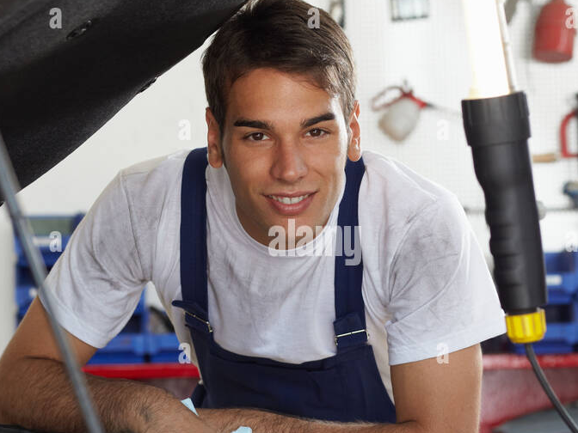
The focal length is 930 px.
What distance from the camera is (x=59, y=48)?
0.99 meters

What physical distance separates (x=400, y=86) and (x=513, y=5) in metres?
0.48

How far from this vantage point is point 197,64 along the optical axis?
3157mm

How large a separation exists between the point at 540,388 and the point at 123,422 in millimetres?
2159

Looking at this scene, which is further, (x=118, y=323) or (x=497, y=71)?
(x=118, y=323)

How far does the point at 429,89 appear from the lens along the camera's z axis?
3198mm

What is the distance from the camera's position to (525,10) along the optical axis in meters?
3.21

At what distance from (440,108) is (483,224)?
0.43 metres

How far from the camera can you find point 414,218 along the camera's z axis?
144cm

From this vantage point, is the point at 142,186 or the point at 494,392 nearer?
the point at 142,186

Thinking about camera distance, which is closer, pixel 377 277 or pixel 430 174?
pixel 377 277

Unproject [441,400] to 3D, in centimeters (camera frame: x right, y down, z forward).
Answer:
(22, 27, 133)

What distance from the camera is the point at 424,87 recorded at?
10.5 feet

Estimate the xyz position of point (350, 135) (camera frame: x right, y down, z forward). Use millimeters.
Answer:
(93, -122, 1421)

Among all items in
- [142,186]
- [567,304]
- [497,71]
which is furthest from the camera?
[567,304]

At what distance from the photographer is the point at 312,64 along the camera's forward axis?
131 cm

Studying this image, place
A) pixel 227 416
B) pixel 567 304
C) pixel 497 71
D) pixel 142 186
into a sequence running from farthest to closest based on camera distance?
pixel 567 304, pixel 142 186, pixel 227 416, pixel 497 71

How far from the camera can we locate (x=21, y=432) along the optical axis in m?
1.19

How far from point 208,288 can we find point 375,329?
0.29m

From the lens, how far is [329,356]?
147cm

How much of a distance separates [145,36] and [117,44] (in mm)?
36

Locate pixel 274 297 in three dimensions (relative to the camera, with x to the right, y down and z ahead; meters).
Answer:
(-0.02, 0.13, 1.49)

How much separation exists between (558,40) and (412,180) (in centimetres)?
181
